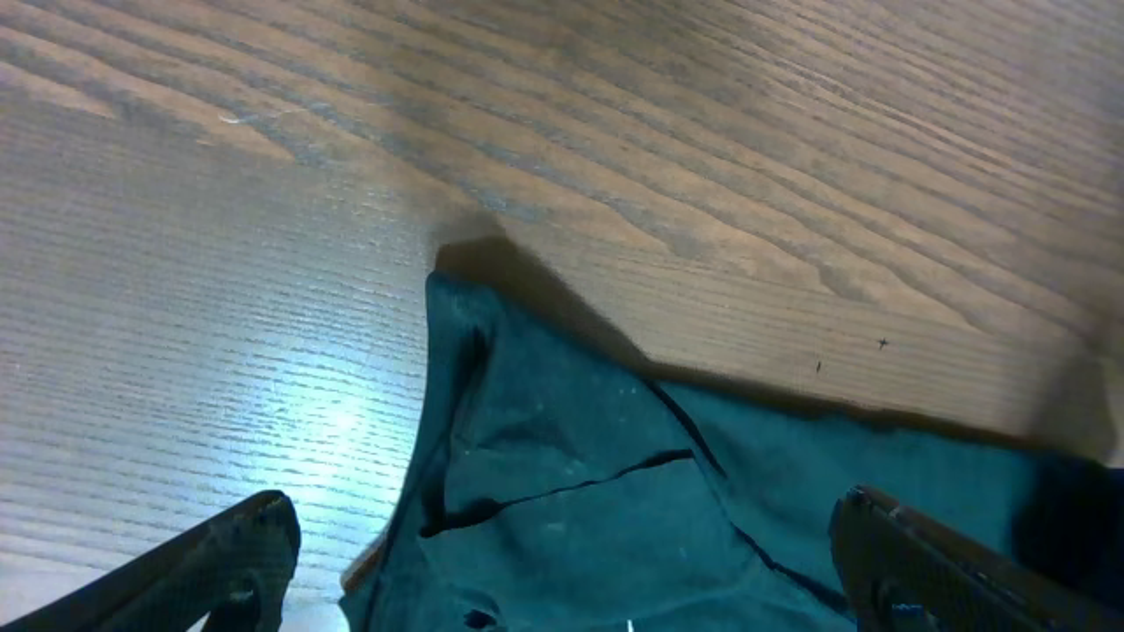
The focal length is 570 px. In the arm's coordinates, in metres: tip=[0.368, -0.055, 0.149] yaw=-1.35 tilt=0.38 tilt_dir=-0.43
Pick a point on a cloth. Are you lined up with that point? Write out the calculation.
Cloth: at (619, 501)
Where the gripper would land: (480, 350)
Gap right in the image ≈ 0.060 m
Gap up in the image ≈ -0.071 m
Image right, in the arm's axes = (cos(yaw), sin(yaw)) = (cos(-1.35), sin(-1.35)) = (0.219, -0.976)
Image up, in the arm's axes = (-sin(yaw), cos(yaw)) = (0.976, 0.219)
Move = gap right × image right + gap up × image up = 0.060 × (0.219, -0.976) + (-0.071) × (0.976, 0.219) = (-0.056, -0.074) m
New position = tip + move = (0.368, -0.055) + (-0.056, -0.074) = (0.312, -0.129) m
Length of the move = √((-0.056)² + (-0.074)²) = 0.093 m
Lined up (within 0.02 m)? 0.093 ≥ 0.02, so no
